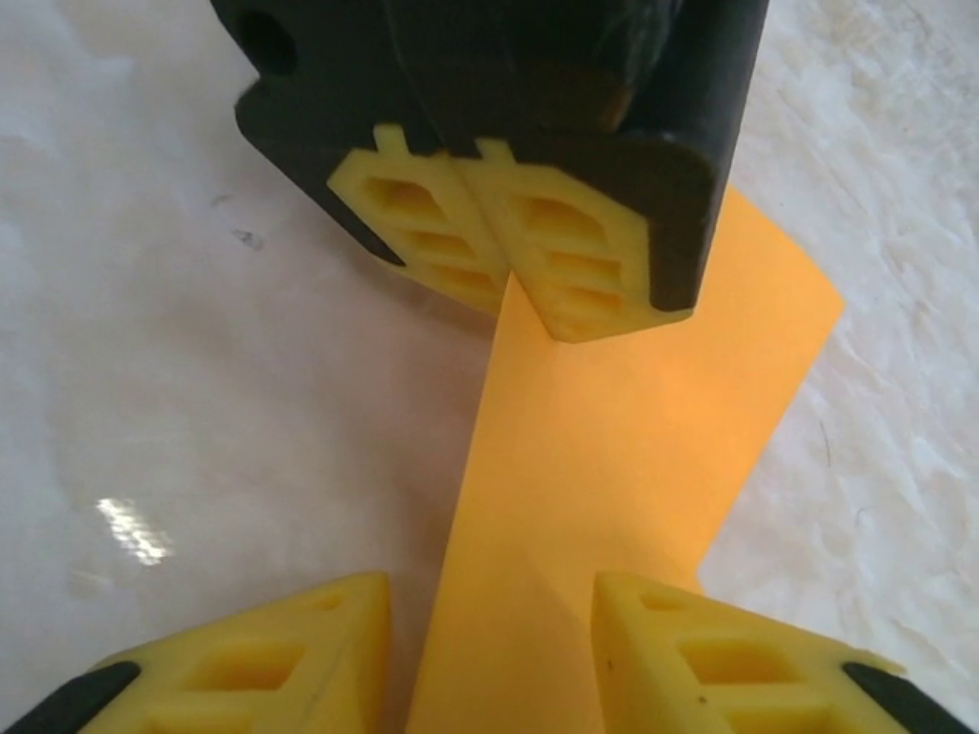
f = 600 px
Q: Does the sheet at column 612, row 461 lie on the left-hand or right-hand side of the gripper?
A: right
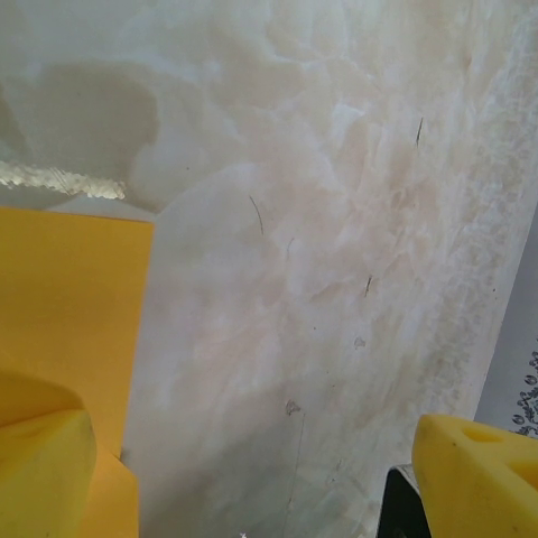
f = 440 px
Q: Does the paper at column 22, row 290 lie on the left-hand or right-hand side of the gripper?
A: left
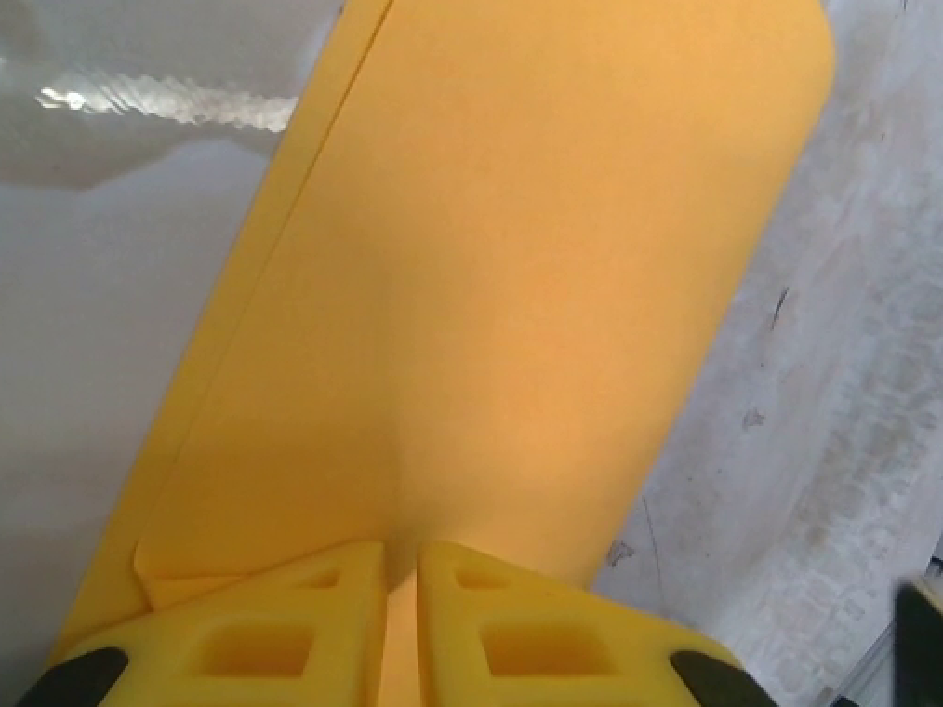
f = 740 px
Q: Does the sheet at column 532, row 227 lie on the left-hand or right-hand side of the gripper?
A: right
